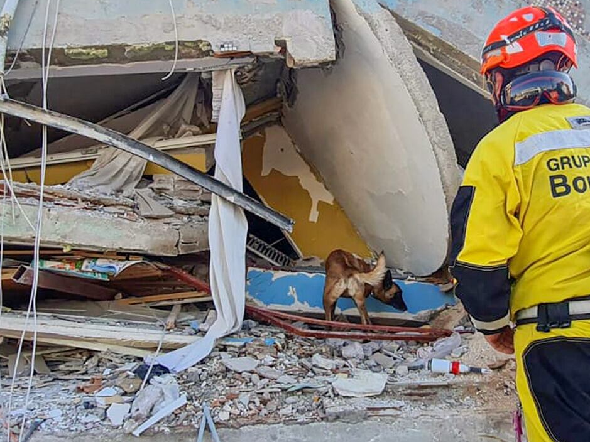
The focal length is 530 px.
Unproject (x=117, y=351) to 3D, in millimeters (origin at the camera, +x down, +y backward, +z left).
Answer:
(844, -3389, 1144)

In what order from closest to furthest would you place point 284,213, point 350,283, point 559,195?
point 559,195, point 350,283, point 284,213

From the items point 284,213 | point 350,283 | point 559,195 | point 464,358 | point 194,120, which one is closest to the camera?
point 559,195

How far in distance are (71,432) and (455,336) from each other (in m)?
2.36

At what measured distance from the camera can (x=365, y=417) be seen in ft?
8.97

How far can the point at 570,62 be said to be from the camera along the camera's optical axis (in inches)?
88.7

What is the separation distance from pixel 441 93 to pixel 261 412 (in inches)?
150

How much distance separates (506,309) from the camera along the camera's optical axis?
2.04 m

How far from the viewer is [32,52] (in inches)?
136

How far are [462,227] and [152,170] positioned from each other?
2979 mm

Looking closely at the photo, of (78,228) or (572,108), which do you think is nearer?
(572,108)

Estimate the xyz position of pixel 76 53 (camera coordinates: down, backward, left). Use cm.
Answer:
(-112, -348, 146)

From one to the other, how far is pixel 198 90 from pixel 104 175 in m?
1.22

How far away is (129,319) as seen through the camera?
369 centimetres

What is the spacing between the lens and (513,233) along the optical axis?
6.54ft

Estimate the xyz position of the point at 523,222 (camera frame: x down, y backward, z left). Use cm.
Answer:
(1, -204, -87)

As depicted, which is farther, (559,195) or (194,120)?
(194,120)

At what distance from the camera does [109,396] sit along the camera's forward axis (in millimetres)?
2870

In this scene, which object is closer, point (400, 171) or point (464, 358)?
point (464, 358)

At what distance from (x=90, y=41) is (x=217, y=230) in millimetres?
1506

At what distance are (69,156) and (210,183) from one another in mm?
1798

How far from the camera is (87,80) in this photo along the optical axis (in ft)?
15.1

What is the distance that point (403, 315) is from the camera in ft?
13.8
